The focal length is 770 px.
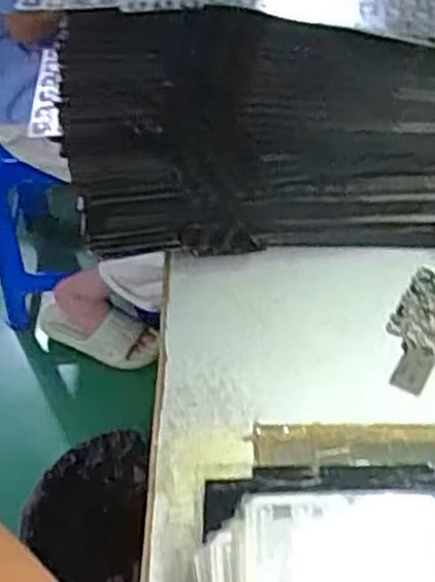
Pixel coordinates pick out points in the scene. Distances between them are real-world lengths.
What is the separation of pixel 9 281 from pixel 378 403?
1.22m

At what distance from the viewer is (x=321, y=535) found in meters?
0.46

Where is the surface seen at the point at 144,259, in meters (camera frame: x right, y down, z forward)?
(-0.130, -0.057, 1.385)

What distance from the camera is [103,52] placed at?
56.4 cm

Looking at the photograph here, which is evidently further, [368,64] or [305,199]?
[305,199]

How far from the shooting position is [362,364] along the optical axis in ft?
2.05

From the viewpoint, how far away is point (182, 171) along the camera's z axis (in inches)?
23.92

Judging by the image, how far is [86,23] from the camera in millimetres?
562

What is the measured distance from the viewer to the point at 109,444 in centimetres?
121.2

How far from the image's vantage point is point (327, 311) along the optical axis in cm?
65.9

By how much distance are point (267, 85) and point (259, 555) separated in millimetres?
321

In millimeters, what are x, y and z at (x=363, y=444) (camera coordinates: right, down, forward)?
(111, 116, 583)

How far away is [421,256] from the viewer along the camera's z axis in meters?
0.69

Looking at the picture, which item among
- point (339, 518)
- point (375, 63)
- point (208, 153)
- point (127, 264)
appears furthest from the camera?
point (127, 264)

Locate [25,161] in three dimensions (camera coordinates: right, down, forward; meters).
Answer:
(-0.336, -0.227, 1.351)

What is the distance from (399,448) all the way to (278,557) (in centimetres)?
16.5

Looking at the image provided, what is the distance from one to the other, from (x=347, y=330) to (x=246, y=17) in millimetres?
270

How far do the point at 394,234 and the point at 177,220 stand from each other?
19.6cm

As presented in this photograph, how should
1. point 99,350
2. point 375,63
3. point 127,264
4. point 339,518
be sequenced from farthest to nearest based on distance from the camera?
point 99,350 > point 127,264 > point 375,63 > point 339,518

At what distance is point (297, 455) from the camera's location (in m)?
0.58

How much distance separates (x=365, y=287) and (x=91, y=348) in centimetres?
101.2

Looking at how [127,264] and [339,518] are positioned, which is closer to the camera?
[339,518]
